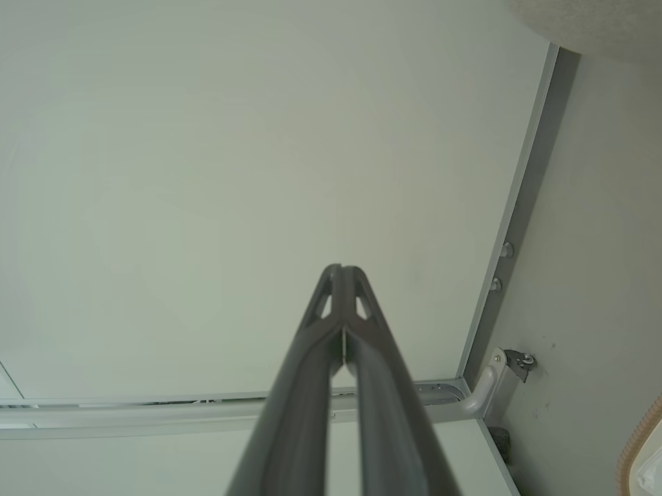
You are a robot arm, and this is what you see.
> Depth to the spot at x=540, y=377, please. Give it in cm.
70.6 cm.
> what's the real distance the spot at x=31, y=114 to the spot at x=540, y=377
Give it in cm.
108.2 cm.
> I'd like the distance from the camera to the spot at x=492, y=217. Give it in cm.
70.2 cm.
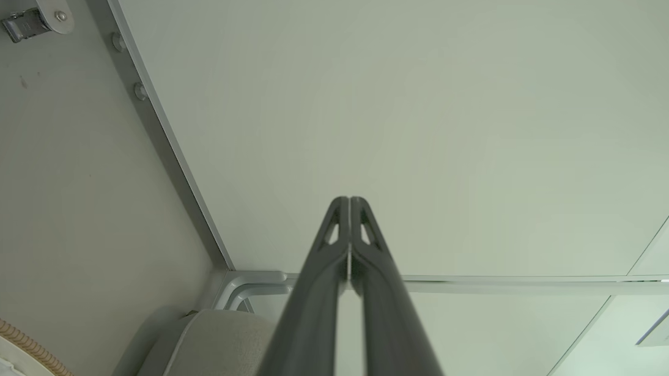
> Depth to the spot at x=570, y=328, please. Give it in cm.
88.8 cm.
> what's the real distance the spot at x=83, y=307 to the spot at x=498, y=46
Give it in cm.
83.7 cm.
> I'd like the distance from the camera to the spot at x=650, y=154. Give it in cm.
54.5 cm.
